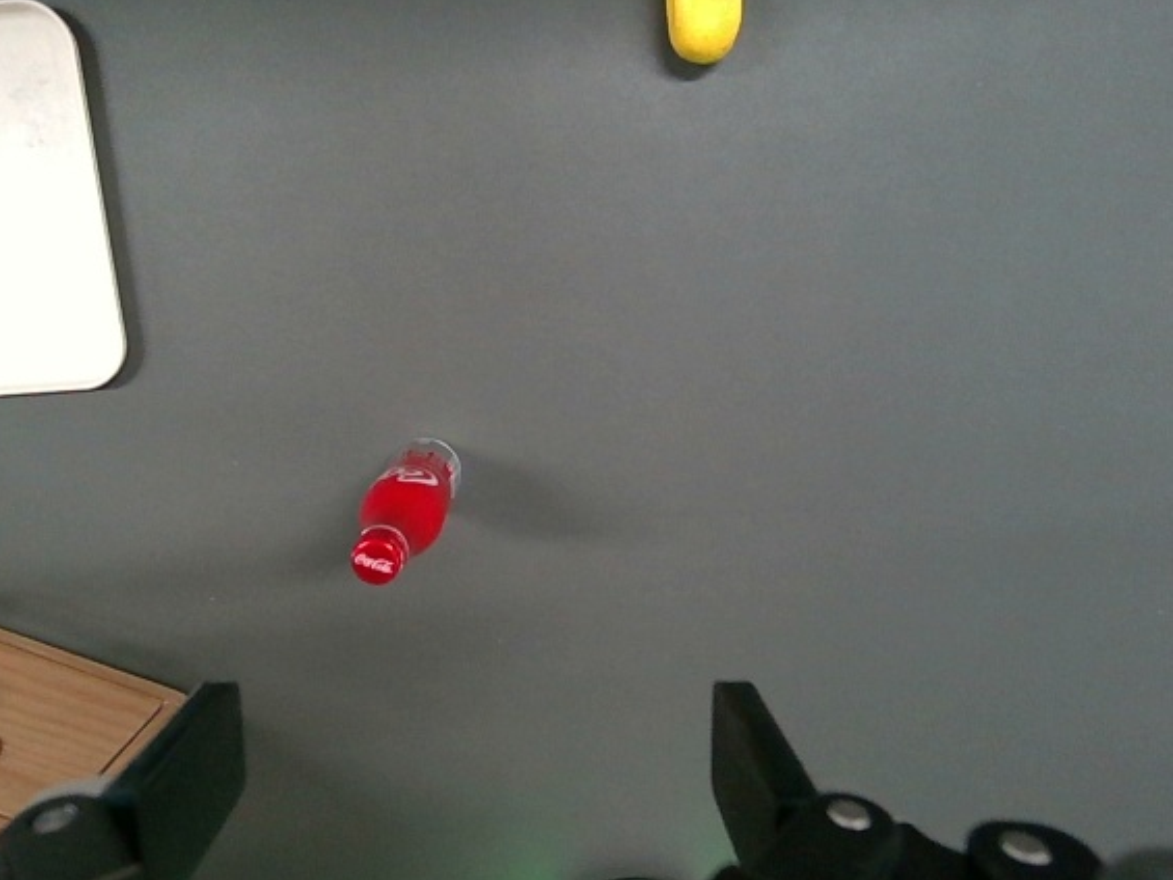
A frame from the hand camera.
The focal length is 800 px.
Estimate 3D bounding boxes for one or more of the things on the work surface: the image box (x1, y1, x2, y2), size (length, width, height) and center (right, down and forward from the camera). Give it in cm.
1. red coca-cola bottle: [351, 438, 461, 585]; [5.2, 3.8, 19.0]; [-11.2, 3.6, 51.3] cm

